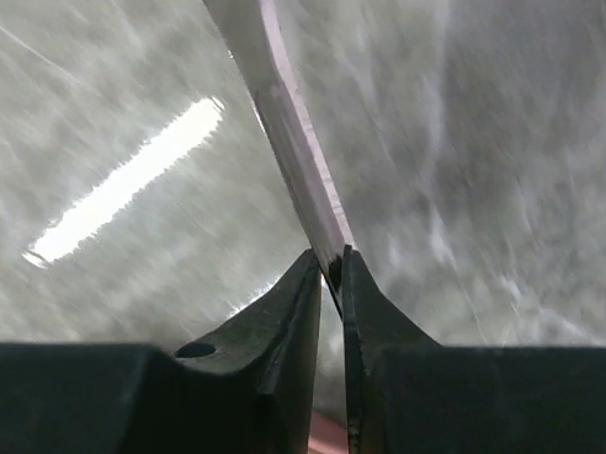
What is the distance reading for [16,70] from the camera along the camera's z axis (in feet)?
0.50

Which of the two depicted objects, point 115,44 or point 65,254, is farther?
point 65,254

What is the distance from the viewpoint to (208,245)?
0.17 metres

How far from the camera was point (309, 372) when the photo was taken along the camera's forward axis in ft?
0.41

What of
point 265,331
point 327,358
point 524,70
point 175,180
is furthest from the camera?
point 327,358

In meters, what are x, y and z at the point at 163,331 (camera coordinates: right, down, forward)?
(-0.051, 0.038, 0.185)

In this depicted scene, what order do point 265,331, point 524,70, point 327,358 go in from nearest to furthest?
point 265,331 → point 524,70 → point 327,358

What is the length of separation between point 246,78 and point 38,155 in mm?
73

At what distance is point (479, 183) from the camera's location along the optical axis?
155 mm

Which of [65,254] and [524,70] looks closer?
[524,70]

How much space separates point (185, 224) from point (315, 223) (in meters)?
0.04

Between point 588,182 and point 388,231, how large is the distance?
69 millimetres

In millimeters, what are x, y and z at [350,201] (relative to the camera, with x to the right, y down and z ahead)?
(16, -9, 161)

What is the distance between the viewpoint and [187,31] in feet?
0.47

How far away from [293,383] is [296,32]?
0.10 m

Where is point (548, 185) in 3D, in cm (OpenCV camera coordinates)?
(8.2, -1.4, 15.4)

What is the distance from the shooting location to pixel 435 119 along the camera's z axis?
14.8 cm

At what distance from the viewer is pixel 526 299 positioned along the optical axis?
0.17 m

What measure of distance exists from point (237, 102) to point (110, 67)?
0.129 ft

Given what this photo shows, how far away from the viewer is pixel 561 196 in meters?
0.15

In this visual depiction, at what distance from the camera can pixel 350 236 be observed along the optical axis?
0.17 m

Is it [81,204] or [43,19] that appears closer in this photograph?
[43,19]

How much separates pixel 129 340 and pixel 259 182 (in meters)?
0.08
